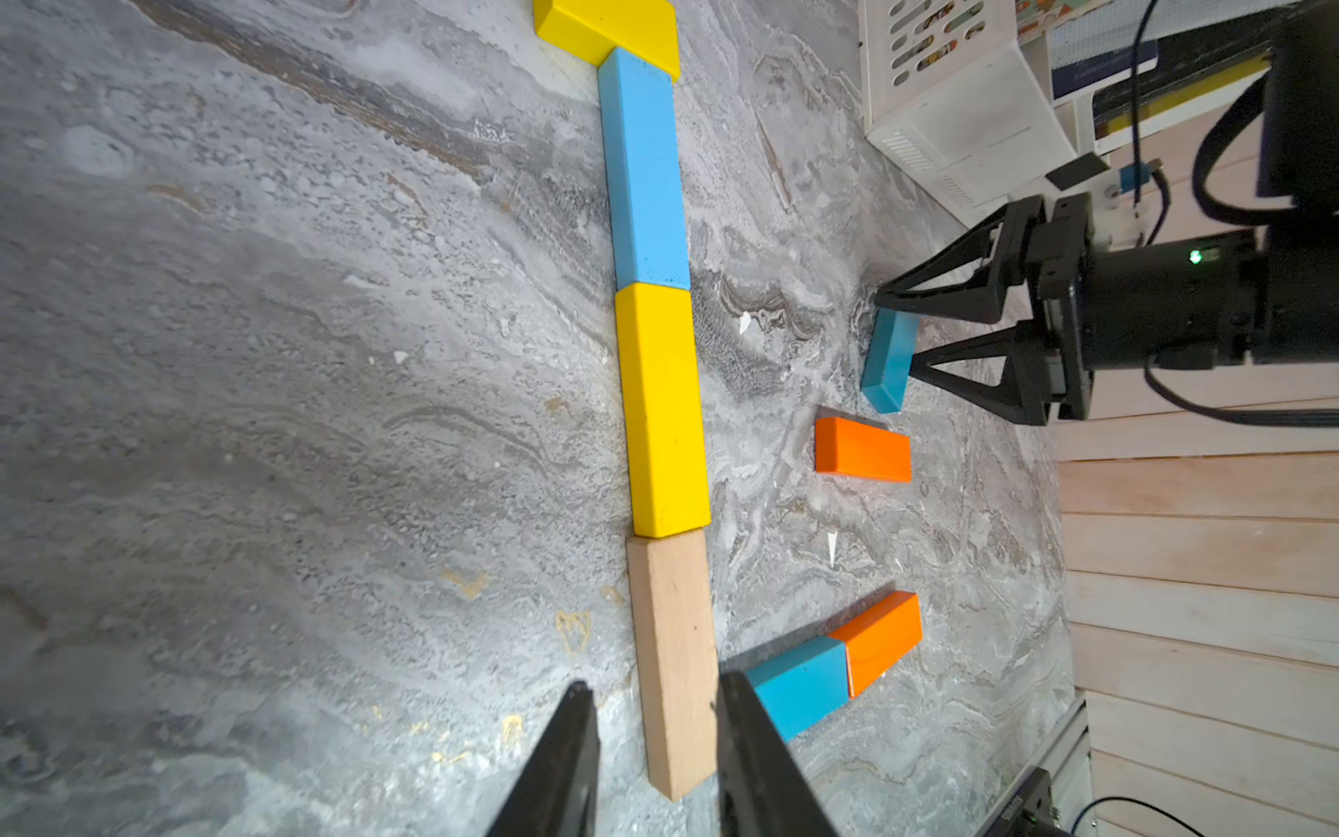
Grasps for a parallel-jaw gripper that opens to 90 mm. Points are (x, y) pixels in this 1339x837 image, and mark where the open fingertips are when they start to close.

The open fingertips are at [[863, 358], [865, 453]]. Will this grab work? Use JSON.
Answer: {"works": false, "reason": "finger_hits_object"}

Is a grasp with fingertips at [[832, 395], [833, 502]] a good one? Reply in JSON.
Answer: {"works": true}

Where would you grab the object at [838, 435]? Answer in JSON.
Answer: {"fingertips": [[861, 411], [862, 498]]}

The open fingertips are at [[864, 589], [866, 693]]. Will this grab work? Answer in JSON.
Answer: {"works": true}

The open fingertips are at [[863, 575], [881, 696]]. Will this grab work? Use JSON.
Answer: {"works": true}

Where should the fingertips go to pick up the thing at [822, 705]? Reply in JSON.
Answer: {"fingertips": [[841, 606], [849, 704]]}

